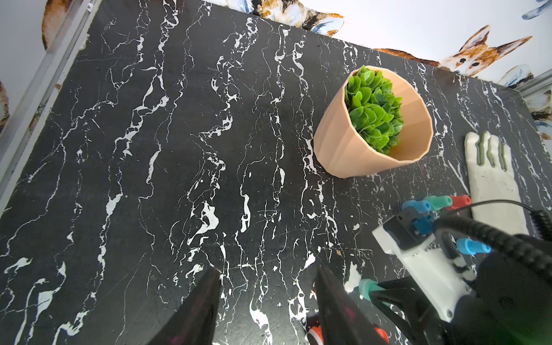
<question>How should I move — left/right, up/down — so the gripper aims at the teal stamp near (367, 287)?
Options: right 14.1 centimetres, down 18.1 centimetres | right 14.1 centimetres, up 18.1 centimetres | left 14.1 centimetres, down 18.1 centimetres | left 14.1 centimetres, up 18.1 centimetres</question>
<answer>right 14.1 centimetres, down 18.1 centimetres</answer>
<question>What is the forward (approach-axis) distance from the jaw tips to the teal stamp near (367, 287)?
Options: 11.3 centimetres | 6.0 centimetres</question>
<answer>11.3 centimetres</answer>
